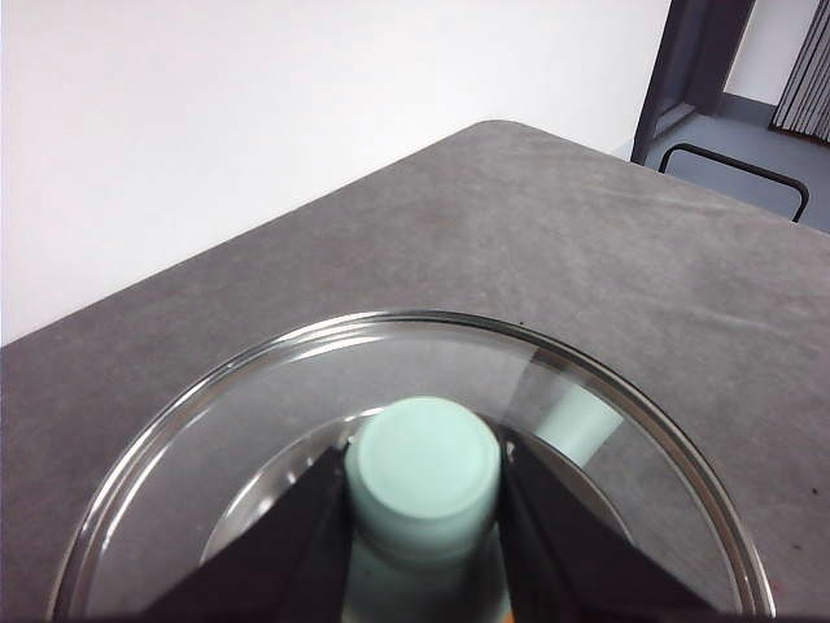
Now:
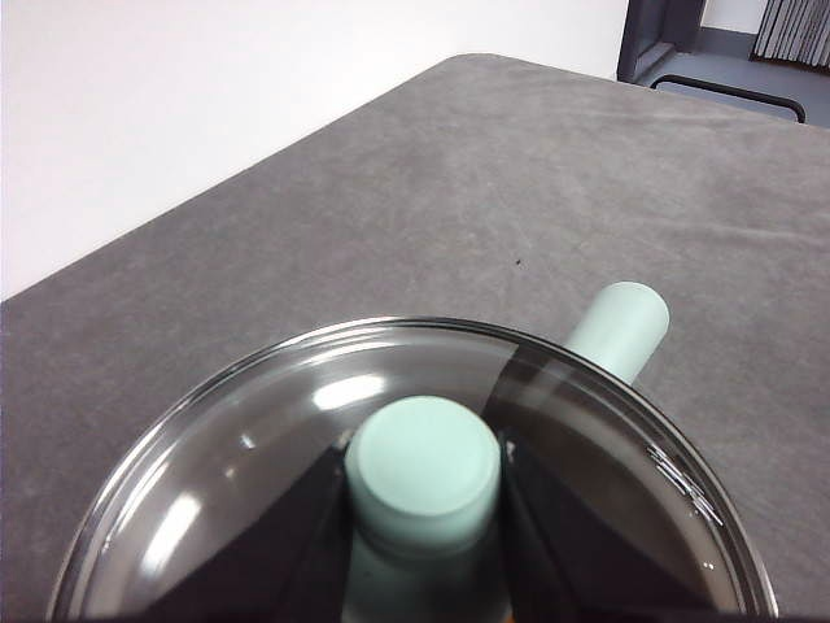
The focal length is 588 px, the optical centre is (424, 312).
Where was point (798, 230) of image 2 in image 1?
[769, 321]
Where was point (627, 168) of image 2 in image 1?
[626, 246]
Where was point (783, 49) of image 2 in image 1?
[801, 123]
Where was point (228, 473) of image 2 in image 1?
hidden
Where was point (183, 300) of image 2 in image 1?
[230, 327]
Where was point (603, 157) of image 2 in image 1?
[606, 234]
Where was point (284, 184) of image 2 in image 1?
[323, 229]
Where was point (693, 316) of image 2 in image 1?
[666, 388]
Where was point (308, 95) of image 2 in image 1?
[351, 150]
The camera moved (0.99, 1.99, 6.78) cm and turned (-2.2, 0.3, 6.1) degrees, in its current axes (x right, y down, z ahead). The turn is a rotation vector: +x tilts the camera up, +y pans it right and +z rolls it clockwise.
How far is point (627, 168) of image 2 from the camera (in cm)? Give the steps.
Same point in image 1: (626, 246)
Lens distortion: small
Without the rotation = (626, 246) rotated by (2.2, -0.3, -6.1) degrees = (614, 202)
Disparity in y = 202 − 168 = 34 px
Pixels from centre = 202 − 312 = -110 px
Depth = (focal length × move down − pixels from centre × move ahead) ÷ disparity = (588 × 1.99 − (-110) × 6.78) ÷ 34 = (1170.12 − (-745.8)) ÷ 34 = 1915.92 ÷ 34 = 56.4 cm
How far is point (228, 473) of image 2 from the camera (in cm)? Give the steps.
Same point in image 1: hidden, so can't triangulate
Depth by eye ≈ 16.7 cm
